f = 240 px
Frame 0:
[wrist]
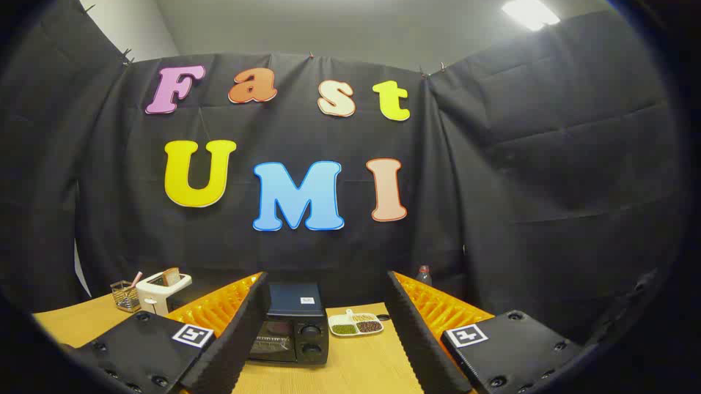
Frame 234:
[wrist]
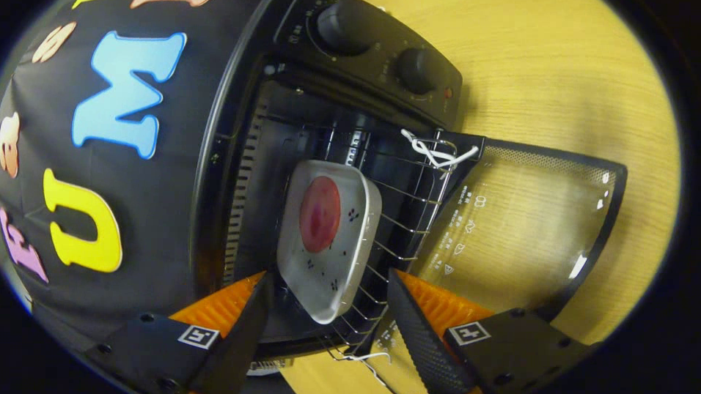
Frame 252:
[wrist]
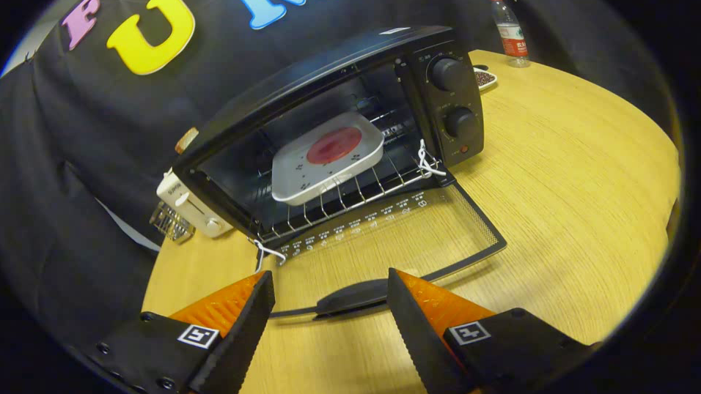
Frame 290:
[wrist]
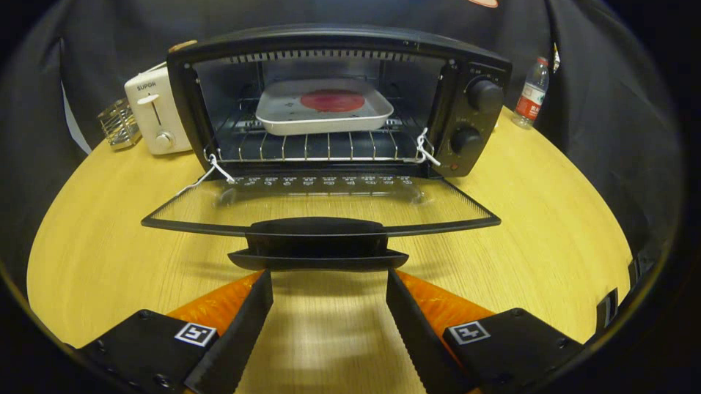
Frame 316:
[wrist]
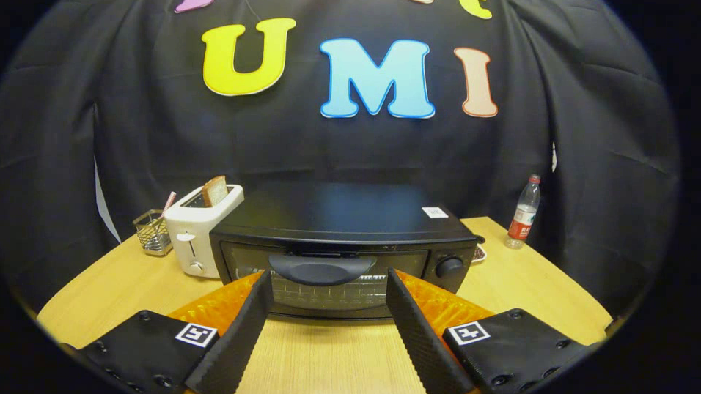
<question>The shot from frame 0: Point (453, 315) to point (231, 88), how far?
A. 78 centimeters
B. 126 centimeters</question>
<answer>B.</answer>
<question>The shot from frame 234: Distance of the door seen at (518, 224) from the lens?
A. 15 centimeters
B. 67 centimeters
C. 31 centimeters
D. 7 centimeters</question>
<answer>A.</answer>
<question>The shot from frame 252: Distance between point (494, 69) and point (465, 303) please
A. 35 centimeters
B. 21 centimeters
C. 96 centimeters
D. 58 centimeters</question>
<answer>D.</answer>
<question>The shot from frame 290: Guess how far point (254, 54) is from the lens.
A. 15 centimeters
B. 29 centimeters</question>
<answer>A.</answer>
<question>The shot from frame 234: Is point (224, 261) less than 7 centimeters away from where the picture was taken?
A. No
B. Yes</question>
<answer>A.</answer>
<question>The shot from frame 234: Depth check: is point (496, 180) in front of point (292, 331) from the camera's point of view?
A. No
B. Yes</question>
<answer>B.</answer>
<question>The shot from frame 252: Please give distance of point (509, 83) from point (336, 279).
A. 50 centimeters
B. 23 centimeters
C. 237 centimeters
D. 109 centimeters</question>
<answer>A.</answer>
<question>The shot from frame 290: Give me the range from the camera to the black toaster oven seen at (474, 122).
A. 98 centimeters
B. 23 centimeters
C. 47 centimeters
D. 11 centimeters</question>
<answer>B.</answer>
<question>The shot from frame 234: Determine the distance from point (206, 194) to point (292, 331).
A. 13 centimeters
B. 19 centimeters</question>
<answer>B.</answer>
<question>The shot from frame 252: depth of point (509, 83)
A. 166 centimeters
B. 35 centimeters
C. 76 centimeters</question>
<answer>B.</answer>
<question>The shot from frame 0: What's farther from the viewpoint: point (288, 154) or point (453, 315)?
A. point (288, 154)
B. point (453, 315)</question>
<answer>A.</answer>
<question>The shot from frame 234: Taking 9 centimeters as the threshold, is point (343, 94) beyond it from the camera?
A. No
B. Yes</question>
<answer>B.</answer>
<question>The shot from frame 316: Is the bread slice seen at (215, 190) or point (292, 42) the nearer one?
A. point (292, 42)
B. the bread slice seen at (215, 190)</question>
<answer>B.</answer>
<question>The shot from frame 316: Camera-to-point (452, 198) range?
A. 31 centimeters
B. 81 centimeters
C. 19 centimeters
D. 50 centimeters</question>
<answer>B.</answer>
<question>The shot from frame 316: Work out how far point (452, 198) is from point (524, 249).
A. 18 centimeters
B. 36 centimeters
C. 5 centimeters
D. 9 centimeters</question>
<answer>B.</answer>
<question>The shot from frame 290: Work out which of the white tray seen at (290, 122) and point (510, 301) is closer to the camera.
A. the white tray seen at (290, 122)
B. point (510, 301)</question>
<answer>B.</answer>
